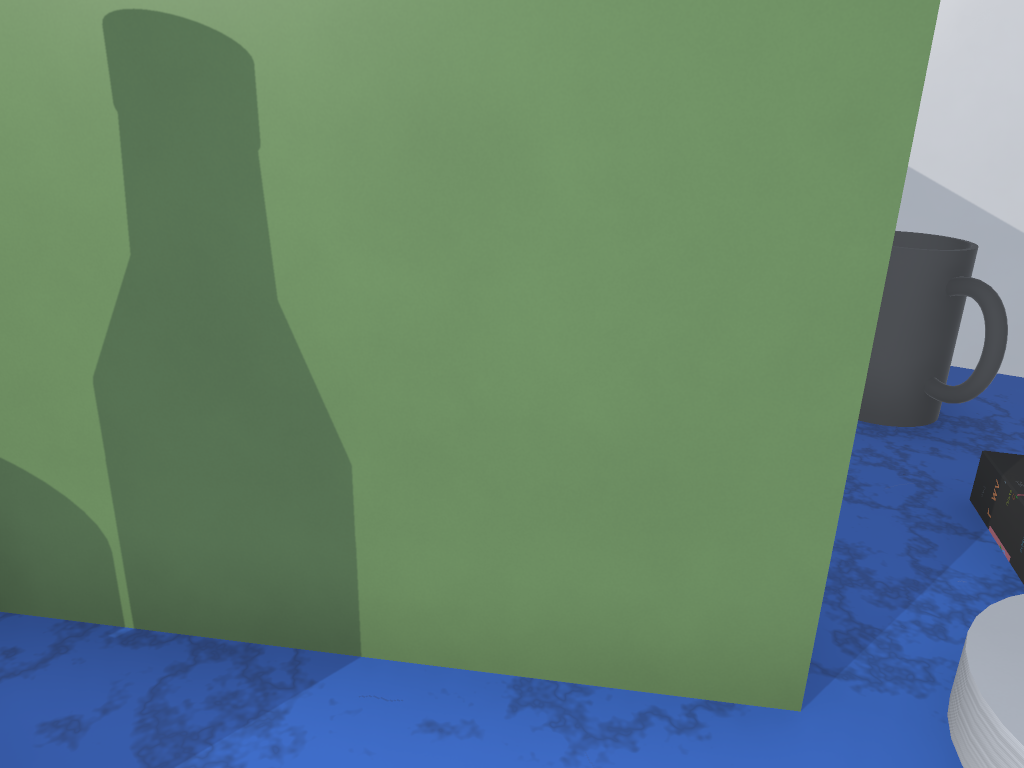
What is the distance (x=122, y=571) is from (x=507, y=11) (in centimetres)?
20.8

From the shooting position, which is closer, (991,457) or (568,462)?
(568,462)

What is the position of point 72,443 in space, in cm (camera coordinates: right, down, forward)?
(-13.6, 1.8, 24.0)

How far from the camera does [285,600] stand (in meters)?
0.249

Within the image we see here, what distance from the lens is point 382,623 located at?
0.246 m

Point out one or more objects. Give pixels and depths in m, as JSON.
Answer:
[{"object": "mug", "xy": [928, 331], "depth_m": 0.427}]

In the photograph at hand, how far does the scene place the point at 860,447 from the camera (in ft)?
1.373

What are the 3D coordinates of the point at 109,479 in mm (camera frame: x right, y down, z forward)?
(-126, 30, 243)

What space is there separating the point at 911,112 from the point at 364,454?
0.540ft

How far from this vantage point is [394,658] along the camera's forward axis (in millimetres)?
250

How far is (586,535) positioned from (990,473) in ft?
0.733

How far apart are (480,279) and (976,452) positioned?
13.38 inches

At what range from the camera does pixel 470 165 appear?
19.4cm

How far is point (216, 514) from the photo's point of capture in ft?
0.792

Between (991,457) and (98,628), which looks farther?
(991,457)

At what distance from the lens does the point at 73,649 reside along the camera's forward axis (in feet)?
0.825

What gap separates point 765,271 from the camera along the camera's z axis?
192 mm

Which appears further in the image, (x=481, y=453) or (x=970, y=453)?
(x=970, y=453)
